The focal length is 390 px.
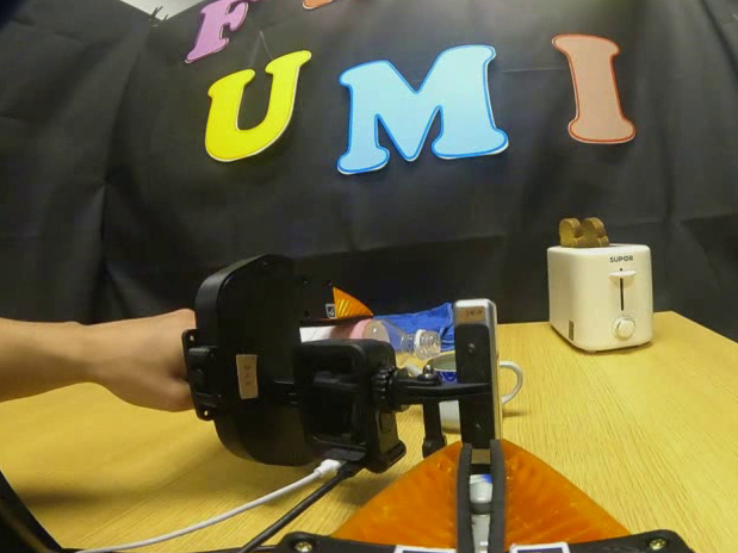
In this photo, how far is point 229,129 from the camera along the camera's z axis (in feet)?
2.80

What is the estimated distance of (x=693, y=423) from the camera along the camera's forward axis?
0.679ft

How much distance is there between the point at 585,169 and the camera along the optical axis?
63.0 cm

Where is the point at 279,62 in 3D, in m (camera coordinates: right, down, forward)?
(-0.270, -0.601, 0.819)

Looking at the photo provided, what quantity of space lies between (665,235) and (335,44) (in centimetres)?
90.7

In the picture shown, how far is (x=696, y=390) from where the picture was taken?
0.850 feet

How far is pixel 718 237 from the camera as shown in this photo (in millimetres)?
504

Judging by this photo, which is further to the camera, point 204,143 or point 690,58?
point 204,143

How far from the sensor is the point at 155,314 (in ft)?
3.01

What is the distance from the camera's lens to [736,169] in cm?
45.8

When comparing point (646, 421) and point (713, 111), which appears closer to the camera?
point (646, 421)

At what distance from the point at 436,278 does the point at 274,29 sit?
89.1cm

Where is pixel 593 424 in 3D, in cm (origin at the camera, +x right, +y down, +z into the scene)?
(18.6, 15.1, 26.7)

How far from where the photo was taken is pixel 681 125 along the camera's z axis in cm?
53.5

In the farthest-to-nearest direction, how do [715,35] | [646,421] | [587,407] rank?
[715,35]
[587,407]
[646,421]

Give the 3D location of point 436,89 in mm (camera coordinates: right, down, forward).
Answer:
(117, -445, 707)

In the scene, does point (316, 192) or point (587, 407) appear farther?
point (316, 192)

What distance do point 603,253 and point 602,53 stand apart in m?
0.58

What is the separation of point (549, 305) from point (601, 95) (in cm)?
51.8

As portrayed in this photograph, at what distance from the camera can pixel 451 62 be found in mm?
693

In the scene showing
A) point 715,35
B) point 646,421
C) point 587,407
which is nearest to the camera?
point 646,421

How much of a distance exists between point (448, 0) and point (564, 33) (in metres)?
0.30

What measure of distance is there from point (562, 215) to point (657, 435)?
1.796 feet
